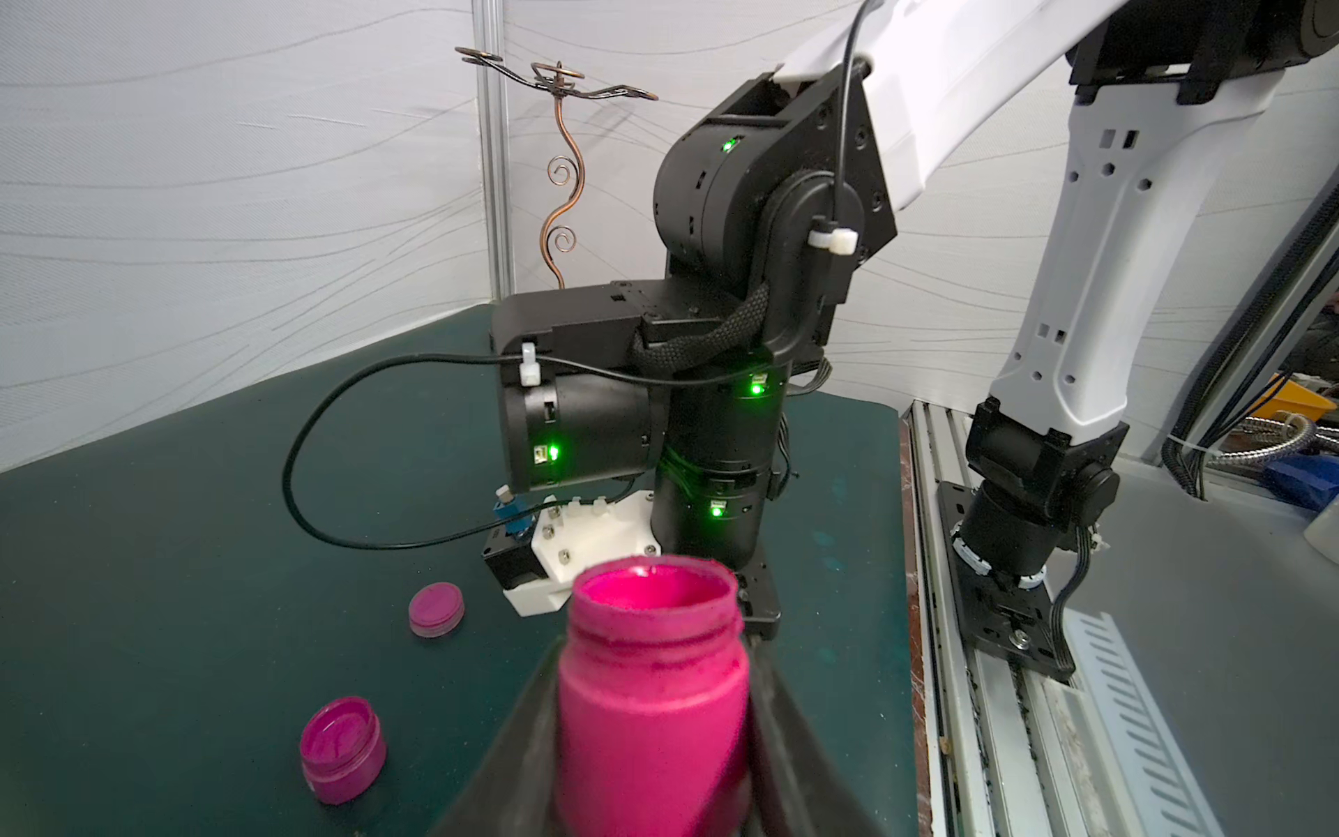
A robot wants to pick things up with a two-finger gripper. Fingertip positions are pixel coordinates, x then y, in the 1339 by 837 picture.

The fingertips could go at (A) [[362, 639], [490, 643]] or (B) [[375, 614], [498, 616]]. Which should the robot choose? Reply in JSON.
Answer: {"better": "B", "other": "slips"}

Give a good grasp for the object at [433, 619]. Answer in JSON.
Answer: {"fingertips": [[392, 629], [479, 598]]}

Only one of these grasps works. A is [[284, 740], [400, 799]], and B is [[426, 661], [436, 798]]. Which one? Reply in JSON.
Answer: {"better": "A", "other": "misses"}

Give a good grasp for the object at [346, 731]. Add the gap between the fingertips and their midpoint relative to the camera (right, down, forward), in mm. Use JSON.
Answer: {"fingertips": [[282, 806], [404, 721]], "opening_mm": 54, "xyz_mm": [-158, 167, 235]}

